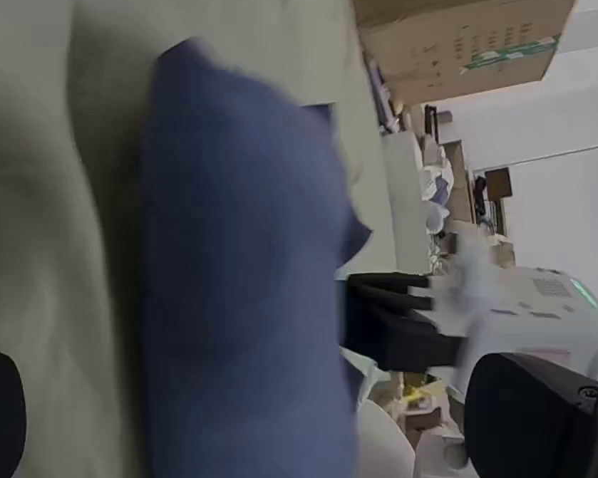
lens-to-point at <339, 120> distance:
44 cm.
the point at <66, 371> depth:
10 cm.
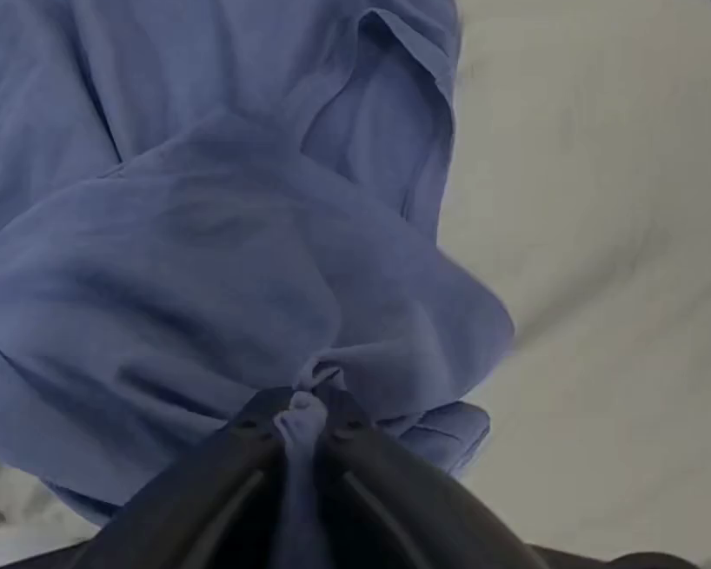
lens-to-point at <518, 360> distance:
22 cm.
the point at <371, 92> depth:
24 cm.
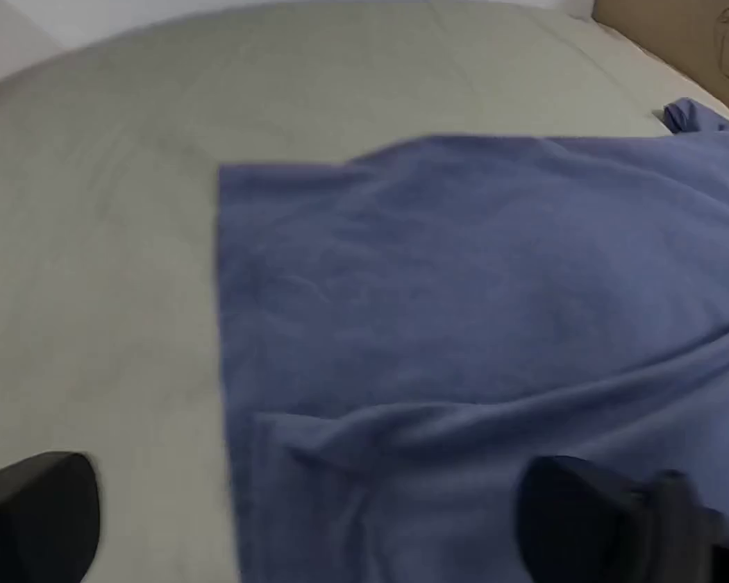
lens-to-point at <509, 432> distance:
14 cm.
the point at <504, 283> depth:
18 cm.
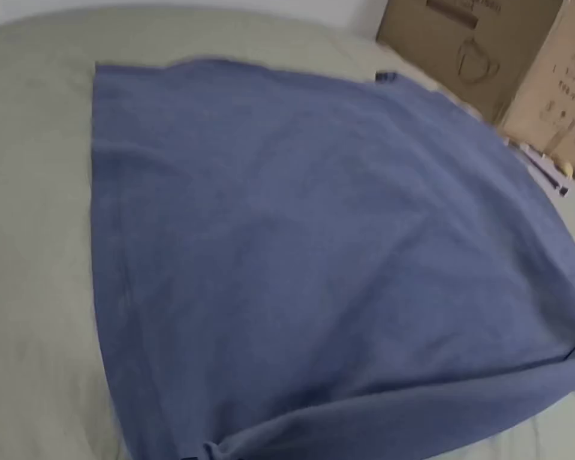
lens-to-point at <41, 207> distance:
19 cm.
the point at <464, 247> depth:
28 cm.
